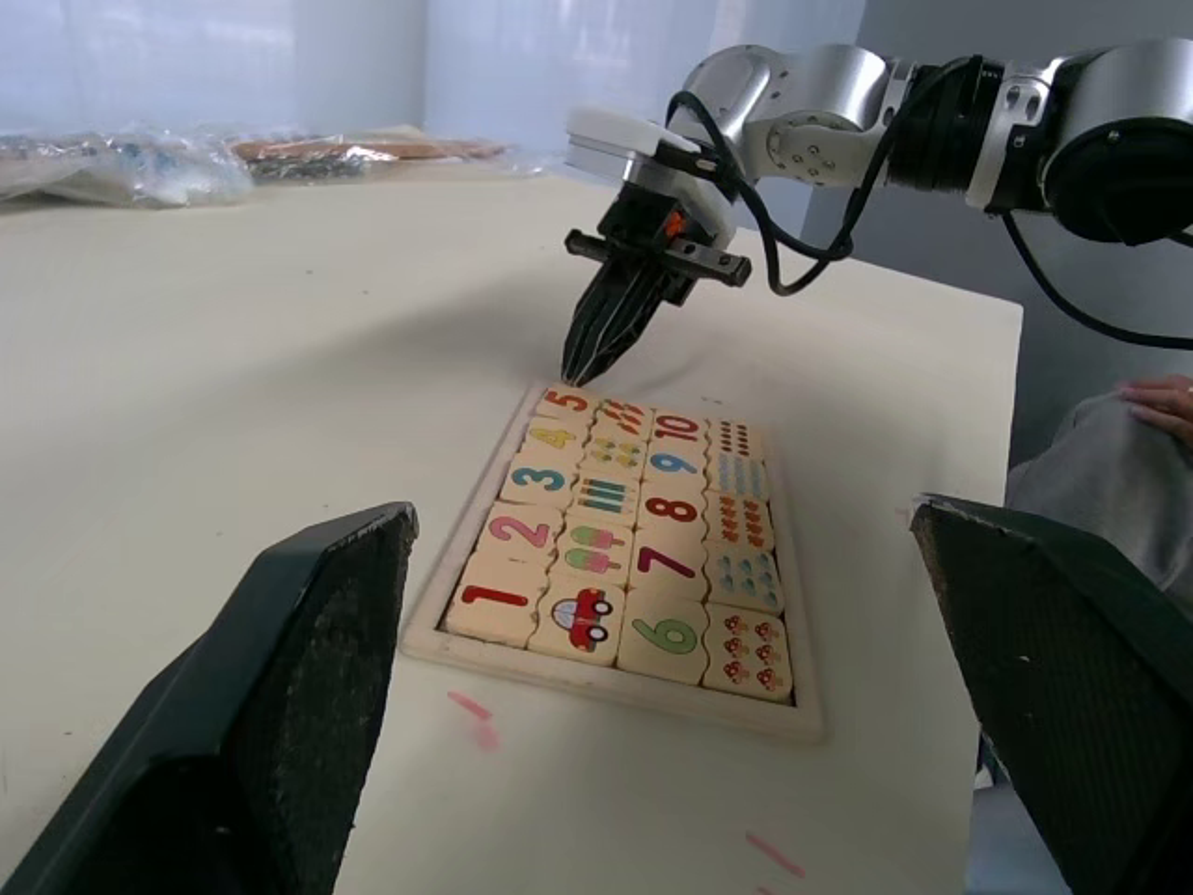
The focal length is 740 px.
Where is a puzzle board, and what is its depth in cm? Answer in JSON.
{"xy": [619, 567], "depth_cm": 26.3}
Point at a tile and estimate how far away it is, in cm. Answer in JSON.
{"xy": [660, 629], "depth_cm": 23.9}
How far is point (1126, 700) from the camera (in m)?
0.063
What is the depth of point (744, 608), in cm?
25.7
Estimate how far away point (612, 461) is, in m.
0.326
